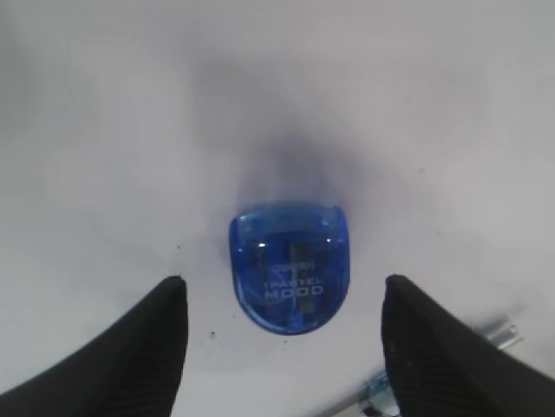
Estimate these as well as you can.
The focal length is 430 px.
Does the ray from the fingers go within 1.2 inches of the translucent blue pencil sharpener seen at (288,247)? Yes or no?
yes

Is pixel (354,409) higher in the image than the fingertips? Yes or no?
no

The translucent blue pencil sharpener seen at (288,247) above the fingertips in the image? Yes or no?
yes

